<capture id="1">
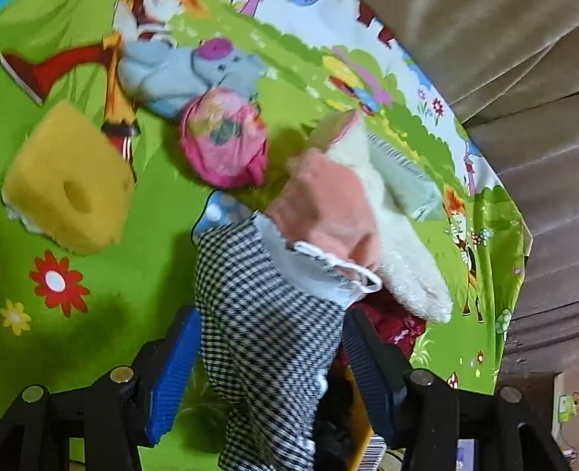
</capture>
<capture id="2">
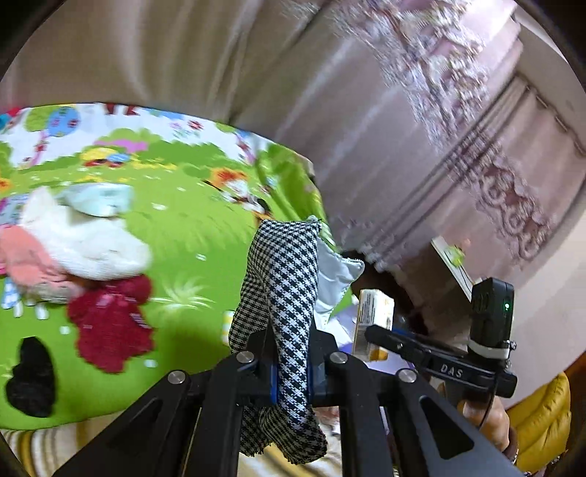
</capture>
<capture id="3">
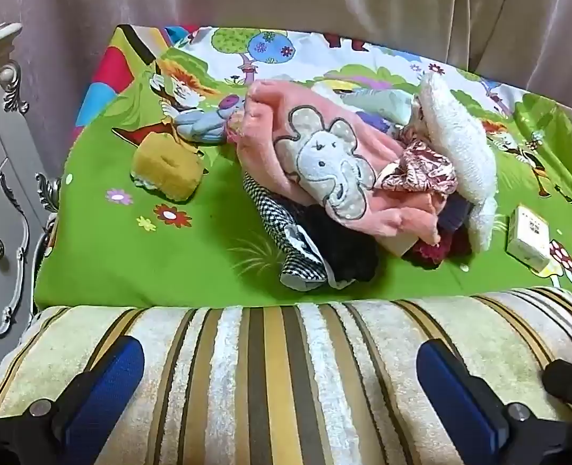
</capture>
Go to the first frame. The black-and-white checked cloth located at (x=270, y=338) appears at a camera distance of 14.0 cm.
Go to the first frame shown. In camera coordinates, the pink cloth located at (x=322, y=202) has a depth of 17.8 cm.
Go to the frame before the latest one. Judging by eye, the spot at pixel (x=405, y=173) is 100.8 cm from the camera.
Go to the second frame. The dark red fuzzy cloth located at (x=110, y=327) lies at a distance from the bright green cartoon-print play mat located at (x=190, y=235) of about 20.9 cm.
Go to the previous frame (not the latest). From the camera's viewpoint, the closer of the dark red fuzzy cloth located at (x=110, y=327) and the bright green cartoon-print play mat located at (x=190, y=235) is the dark red fuzzy cloth.
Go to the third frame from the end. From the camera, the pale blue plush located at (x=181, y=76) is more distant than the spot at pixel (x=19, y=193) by 10.5 cm.
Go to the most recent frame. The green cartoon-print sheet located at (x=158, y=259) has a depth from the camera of 24.0 cm.
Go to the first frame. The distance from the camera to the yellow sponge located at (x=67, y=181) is 11.2 cm.
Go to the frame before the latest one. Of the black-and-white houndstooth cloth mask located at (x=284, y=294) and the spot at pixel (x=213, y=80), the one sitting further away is the spot at pixel (x=213, y=80).
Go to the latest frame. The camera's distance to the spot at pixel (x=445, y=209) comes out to 24.6 cm.
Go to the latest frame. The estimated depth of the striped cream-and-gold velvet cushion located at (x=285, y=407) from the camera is 11.6 cm.
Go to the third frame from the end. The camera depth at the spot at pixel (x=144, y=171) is 18.8 cm.
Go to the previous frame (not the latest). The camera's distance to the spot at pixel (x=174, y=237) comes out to 32.2 cm.
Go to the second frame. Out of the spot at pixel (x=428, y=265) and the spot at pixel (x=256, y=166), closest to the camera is the spot at pixel (x=256, y=166).
